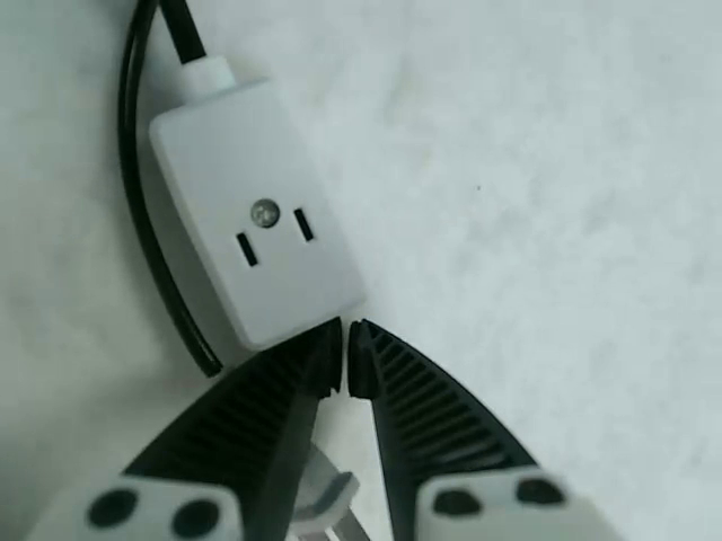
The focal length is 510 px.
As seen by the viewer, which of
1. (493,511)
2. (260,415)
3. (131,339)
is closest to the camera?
(493,511)

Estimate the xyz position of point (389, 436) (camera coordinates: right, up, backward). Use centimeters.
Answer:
(0.3, -3.0, -9.1)

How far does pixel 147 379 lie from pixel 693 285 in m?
0.145

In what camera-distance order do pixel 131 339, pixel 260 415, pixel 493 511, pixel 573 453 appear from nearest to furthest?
pixel 493 511 < pixel 260 415 < pixel 131 339 < pixel 573 453

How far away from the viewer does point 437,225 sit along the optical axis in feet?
0.424

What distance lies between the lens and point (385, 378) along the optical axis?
10.6 cm

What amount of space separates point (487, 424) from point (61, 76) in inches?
4.56

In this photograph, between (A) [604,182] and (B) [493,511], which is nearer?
(B) [493,511]

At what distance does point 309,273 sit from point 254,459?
4.1 centimetres

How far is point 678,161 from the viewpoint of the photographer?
0.142m

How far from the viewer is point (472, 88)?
0.131 m

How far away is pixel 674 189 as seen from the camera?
0.142 metres

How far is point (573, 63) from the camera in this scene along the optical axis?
0.136 meters

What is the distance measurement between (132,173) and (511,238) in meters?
0.092

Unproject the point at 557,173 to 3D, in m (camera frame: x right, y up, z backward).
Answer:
(0.049, 0.026, -0.135)

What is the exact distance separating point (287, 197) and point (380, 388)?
0.146 ft

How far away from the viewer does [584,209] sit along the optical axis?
0.137 metres

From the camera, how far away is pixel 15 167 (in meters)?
0.111

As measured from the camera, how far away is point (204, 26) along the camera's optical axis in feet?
0.387

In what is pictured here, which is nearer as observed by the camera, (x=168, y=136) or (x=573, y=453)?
(x=168, y=136)

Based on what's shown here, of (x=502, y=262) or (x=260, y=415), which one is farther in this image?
(x=502, y=262)

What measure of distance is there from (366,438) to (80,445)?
0.213 ft

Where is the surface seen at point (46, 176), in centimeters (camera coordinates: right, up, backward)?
(-7.2, 2.1, -11.2)
